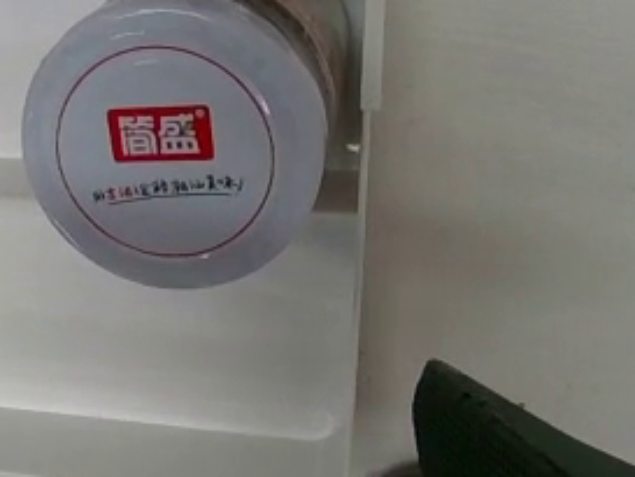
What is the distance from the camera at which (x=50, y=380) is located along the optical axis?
12.80 inches

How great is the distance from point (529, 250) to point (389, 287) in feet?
0.14

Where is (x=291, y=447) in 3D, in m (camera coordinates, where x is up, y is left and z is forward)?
(-0.074, 0.009, 0.320)

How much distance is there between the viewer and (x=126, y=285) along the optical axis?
30.5 cm

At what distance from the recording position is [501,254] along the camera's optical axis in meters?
0.29

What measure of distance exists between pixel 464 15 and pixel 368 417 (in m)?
0.14

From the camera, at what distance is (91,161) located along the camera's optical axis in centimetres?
18.2

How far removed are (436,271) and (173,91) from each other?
0.466 ft

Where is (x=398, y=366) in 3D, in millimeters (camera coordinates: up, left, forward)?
(-43, -26, 311)

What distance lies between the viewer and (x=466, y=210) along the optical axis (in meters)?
0.29

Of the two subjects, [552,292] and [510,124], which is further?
[552,292]

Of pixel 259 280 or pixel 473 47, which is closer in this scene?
pixel 473 47

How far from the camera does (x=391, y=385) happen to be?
315mm

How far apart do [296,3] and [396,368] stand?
148 mm

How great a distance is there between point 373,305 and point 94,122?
0.15 metres

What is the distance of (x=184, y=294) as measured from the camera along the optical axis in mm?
304

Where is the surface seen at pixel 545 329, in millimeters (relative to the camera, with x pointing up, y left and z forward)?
(-29, -71, 300)

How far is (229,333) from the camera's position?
1.013 ft

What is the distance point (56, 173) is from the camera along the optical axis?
0.18 meters

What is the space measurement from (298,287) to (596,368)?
3.85 inches
